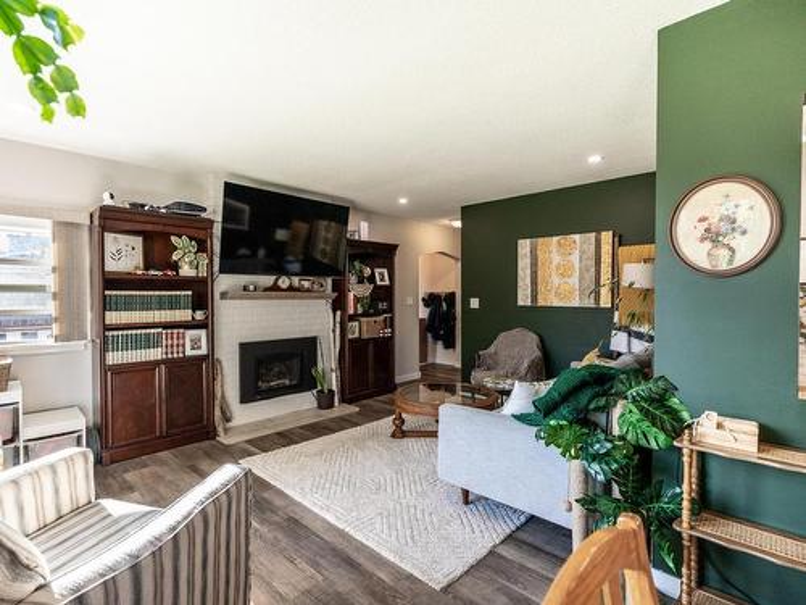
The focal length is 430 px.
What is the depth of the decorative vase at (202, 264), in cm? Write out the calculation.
Endpoints: (202, 252), (202, 277)
Physical size: about 21.7 cm
Apparent size = 277 - 252 = 25 px
Distance = focal length * physical size / apparent size = 430 * 21.7 / 25 = 373.2 cm
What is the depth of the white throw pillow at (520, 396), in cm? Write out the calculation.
Endpoints: (500, 409), (533, 409)
Physical size: about 17.8 cm
Apparent size = 533 - 500 = 33 px
Distance = focal length * physical size / apparent size = 430 * 17.8 / 33 = 231.9 cm
